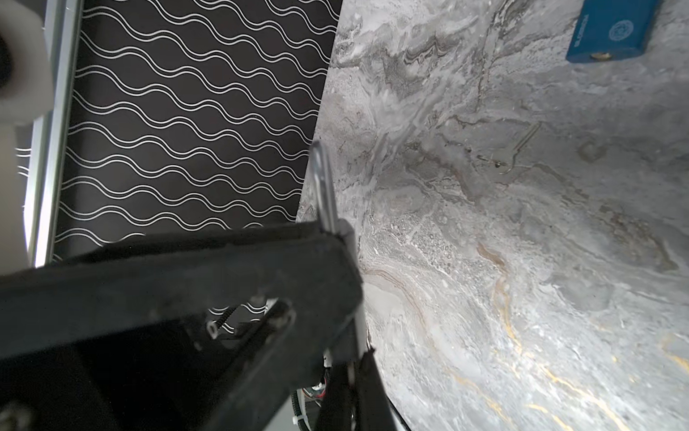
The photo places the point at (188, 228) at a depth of 0.58 m.
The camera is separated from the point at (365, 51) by 0.44 m.
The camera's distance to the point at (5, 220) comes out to 0.09 m.
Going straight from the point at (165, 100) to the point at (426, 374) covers 0.55 m.
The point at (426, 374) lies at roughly 0.27 m from the camera.
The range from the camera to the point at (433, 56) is 0.30 m.
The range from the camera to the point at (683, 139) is 0.14 m.
